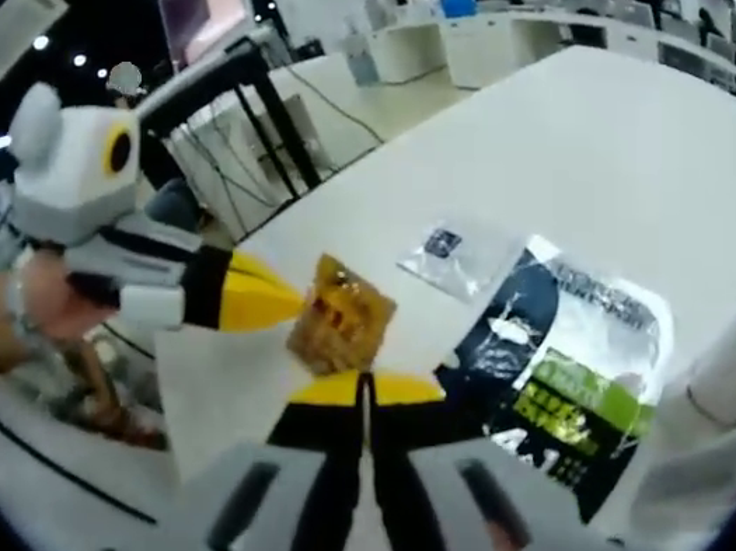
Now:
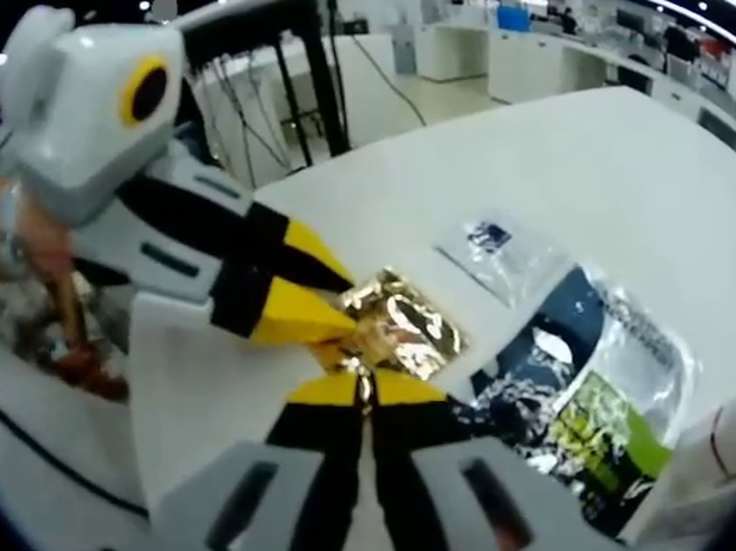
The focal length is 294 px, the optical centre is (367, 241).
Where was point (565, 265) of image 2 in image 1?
[517, 252]
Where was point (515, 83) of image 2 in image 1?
[474, 67]
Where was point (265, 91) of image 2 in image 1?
[236, 134]
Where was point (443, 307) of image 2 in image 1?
[404, 315]
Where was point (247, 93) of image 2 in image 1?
[218, 143]
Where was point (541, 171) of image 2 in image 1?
[490, 164]
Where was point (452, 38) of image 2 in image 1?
[405, 38]
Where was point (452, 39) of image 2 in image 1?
[405, 39]
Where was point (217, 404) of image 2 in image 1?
[240, 429]
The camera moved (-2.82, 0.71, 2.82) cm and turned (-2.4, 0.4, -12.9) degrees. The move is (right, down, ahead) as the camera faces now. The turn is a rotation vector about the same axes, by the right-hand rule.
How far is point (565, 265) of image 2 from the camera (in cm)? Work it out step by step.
Match in image 1: (517, 252)
Lens distortion: too large to triangulate
Depth by eye ≈ 15.5 cm
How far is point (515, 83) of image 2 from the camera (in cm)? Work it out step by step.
Match in image 1: (474, 67)
Lens distortion: too large to triangulate
Depth by eye ≈ 205.9 cm
